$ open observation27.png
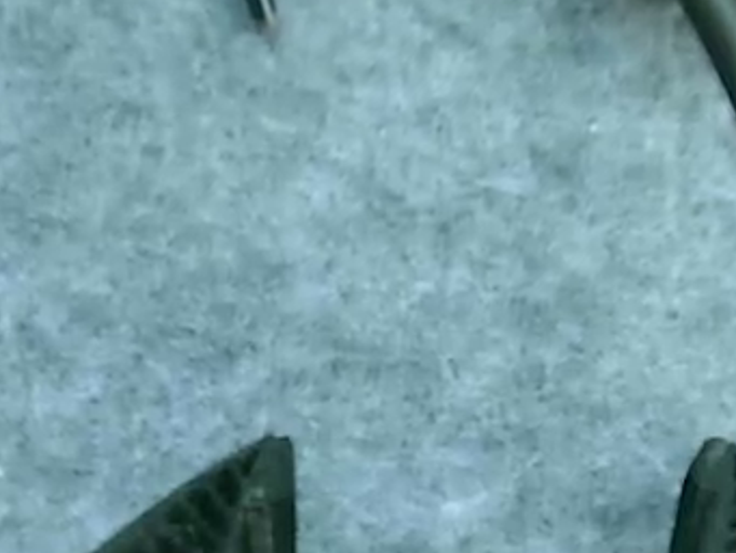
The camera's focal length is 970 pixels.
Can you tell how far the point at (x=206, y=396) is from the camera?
About 12.5 cm.
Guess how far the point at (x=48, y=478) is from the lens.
About 12.6 cm.
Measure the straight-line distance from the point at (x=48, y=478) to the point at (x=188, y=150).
About 4.6 cm.
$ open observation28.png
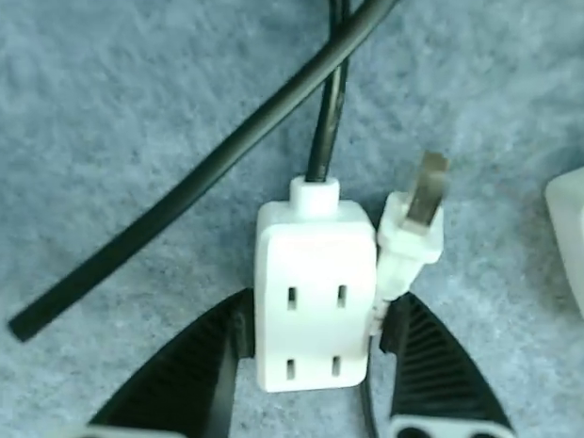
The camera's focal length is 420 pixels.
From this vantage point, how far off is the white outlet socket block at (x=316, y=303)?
About 10.4 cm.
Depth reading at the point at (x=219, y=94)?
About 10.0 cm.
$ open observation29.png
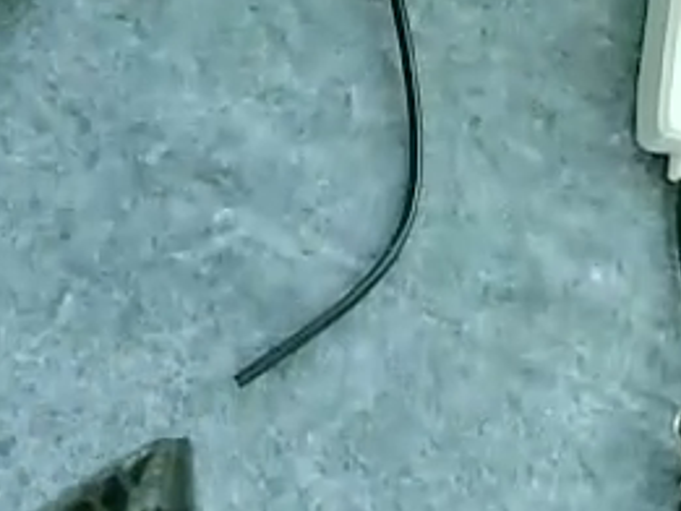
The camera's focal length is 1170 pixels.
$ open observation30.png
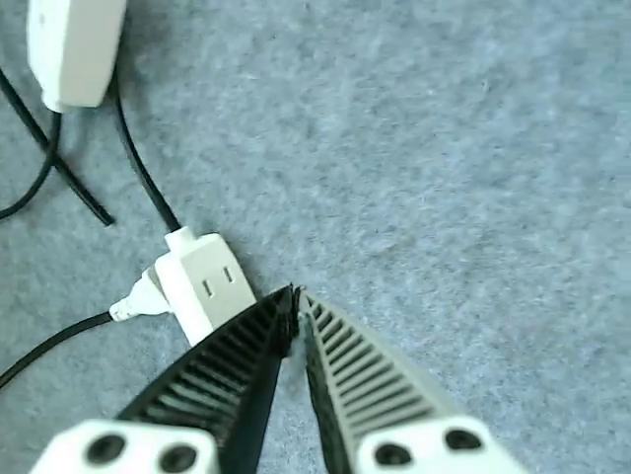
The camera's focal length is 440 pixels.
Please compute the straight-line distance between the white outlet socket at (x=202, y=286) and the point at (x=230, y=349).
About 8.5 cm.
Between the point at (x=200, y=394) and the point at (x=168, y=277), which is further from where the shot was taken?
The point at (x=168, y=277).
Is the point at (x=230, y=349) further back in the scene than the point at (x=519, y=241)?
No.
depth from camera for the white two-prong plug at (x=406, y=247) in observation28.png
About 9.5 cm.
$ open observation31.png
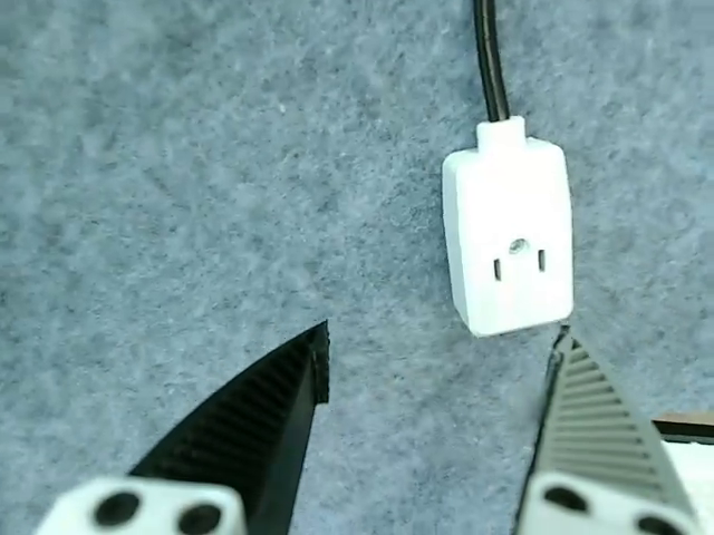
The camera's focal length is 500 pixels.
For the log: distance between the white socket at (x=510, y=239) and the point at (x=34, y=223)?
About 12.8 cm.
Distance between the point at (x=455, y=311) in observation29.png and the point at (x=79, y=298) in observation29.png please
About 9.2 cm.
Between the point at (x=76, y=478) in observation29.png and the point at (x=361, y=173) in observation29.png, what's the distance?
About 10.2 cm.
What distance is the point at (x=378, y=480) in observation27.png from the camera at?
About 12.4 cm.
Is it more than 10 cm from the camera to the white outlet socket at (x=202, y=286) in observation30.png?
Yes.
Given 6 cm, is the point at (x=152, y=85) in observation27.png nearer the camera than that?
No.
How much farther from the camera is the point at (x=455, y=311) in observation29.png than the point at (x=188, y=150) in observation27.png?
16.9 cm.
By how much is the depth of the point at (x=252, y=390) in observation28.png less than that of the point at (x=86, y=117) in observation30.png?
4.6 cm.
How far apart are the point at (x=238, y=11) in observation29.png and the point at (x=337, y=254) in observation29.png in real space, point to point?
About 6.8 cm.
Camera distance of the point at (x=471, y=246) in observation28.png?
About 11.6 cm.
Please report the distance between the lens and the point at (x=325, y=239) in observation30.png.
About 18.9 cm.
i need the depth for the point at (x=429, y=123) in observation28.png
About 10.1 cm.
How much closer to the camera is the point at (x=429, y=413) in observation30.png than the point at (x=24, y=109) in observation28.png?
2.0 cm.
